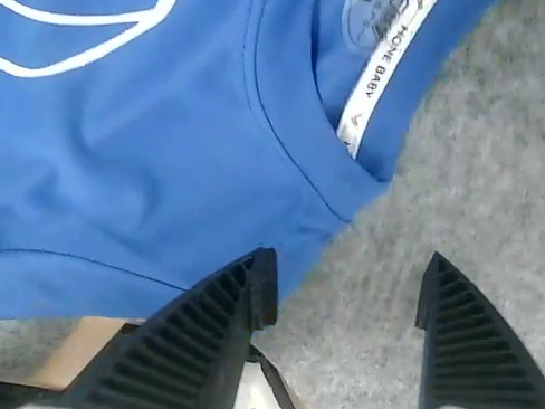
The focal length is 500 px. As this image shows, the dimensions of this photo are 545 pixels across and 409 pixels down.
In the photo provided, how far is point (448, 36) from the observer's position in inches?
6.79

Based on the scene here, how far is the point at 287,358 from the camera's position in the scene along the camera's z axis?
0.242 meters

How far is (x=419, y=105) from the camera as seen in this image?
7.29 inches

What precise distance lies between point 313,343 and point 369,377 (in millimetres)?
35

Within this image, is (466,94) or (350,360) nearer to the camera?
(466,94)

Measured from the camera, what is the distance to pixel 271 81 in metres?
0.181

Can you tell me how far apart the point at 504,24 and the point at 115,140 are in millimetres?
149

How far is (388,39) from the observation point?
0.573 feet

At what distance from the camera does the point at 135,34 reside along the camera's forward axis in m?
0.178

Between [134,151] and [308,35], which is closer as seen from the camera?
[308,35]

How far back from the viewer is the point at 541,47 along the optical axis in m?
0.172

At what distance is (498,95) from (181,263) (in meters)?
0.141

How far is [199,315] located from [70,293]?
13.4cm

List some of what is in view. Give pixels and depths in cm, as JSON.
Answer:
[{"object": "white neck label", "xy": [397, 38], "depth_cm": 17.4}]

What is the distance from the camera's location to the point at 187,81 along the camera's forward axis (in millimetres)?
185

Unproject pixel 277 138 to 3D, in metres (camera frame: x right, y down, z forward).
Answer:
(0.002, -0.025, 0.189)

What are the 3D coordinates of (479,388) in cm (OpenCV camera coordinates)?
(3.5, 3.1, 8.4)

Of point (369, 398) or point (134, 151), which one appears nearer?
point (134, 151)
